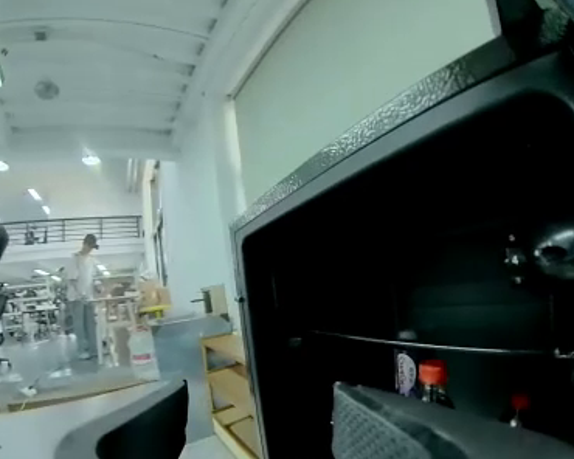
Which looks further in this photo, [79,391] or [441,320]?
[79,391]

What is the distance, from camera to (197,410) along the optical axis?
1157 millimetres

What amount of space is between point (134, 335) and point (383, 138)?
251.3cm

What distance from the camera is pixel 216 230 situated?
175.3 centimetres

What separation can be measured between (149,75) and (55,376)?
326.4 cm

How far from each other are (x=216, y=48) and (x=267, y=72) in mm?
526

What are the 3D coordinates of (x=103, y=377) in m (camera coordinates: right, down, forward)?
(-1.818, 1.431, 1.624)

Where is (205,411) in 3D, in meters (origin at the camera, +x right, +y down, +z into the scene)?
(-0.509, 1.167, 1.177)

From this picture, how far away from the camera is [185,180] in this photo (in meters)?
2.440

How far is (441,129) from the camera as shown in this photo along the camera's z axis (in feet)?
0.363

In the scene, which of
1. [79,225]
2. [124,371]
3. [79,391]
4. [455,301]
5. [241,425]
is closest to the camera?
[455,301]

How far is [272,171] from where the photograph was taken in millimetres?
1574

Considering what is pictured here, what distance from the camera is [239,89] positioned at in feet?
6.415

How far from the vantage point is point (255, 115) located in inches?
69.15

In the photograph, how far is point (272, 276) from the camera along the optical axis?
0.307 m

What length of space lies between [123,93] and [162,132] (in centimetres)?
77.6

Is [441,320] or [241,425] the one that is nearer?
[441,320]

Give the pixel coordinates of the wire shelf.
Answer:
(477, 349)
